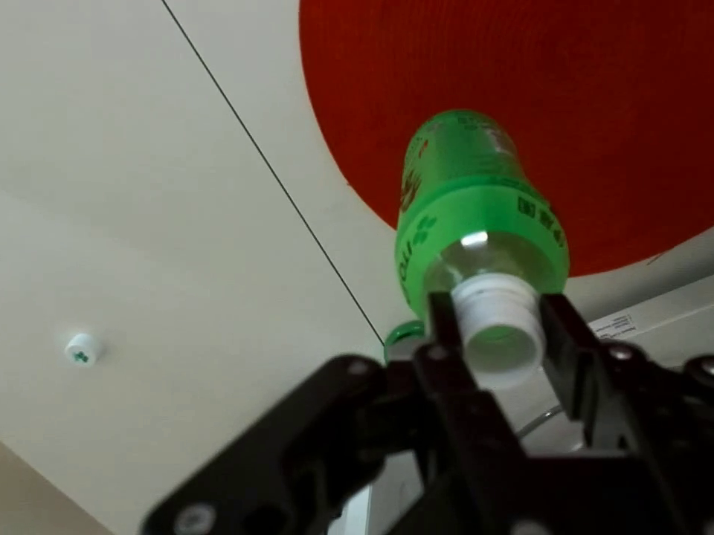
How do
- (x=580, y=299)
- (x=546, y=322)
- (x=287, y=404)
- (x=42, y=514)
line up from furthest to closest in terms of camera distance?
(x=42, y=514) → (x=580, y=299) → (x=546, y=322) → (x=287, y=404)

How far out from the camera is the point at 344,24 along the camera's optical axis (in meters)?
0.372

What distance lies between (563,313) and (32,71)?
425 millimetres

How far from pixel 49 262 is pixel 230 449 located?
480mm

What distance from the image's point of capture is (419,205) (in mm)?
204

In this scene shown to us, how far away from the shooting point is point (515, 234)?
0.593 ft

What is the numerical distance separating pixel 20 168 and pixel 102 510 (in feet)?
1.469

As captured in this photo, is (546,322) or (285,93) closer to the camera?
(546,322)

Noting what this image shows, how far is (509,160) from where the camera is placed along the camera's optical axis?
22.4 centimetres

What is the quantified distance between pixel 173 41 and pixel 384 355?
311 millimetres

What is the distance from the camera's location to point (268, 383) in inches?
21.94

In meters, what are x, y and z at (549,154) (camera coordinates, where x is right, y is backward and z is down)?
(0.145, -0.402, -0.086)

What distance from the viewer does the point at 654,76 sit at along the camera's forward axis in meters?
0.365

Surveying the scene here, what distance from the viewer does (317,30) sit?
376 mm

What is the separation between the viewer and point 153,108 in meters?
0.421

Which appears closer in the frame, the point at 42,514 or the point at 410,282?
the point at 410,282

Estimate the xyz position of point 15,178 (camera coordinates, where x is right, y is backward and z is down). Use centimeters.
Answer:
(-27.3, -46.5, -7.2)

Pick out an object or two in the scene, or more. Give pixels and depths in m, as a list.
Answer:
- white cap (82,349): 0.538 m
- pale counter (170,246): 0.483 m
